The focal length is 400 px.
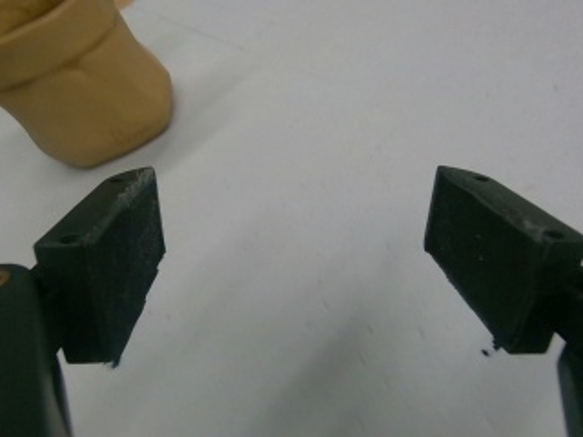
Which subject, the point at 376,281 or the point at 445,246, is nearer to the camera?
the point at 445,246

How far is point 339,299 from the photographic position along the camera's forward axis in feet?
0.50

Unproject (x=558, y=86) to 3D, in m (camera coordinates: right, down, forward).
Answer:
(0.123, -0.061, 0.186)

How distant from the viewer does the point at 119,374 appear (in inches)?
5.99

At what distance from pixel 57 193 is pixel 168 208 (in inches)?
3.02

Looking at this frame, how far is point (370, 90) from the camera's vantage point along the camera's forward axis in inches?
8.34

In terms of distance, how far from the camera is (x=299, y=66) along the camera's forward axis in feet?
0.78

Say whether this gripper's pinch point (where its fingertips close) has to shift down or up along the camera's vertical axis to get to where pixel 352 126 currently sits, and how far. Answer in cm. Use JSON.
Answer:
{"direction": "up", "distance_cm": 4.2}

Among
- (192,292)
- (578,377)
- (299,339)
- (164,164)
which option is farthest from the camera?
(164,164)

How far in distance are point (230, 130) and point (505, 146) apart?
135mm

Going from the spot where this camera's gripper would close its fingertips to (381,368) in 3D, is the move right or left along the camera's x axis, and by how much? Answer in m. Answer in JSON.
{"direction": "right", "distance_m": 0.030}

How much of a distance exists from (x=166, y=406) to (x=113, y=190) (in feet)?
0.30

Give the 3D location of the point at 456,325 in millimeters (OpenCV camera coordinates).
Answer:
(57, 37, 138)

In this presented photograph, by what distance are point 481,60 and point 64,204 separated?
235 millimetres

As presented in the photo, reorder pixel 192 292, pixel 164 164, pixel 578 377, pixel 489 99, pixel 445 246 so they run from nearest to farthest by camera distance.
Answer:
pixel 578 377 → pixel 445 246 → pixel 192 292 → pixel 489 99 → pixel 164 164

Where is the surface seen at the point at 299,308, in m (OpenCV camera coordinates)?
(0.003, 0.035, 0.153)

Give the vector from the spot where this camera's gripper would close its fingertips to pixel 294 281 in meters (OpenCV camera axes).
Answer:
(0.001, 0.030, 0.052)

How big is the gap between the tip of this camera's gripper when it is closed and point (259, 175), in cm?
9.0

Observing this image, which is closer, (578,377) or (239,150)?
(578,377)

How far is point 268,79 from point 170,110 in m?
0.06

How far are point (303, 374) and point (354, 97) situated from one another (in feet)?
0.47

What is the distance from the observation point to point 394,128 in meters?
0.19

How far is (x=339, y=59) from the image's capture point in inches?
9.11

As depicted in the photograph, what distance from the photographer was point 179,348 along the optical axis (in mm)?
153

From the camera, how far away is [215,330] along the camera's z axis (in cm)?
15.4

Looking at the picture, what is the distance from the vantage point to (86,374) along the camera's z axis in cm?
15.5
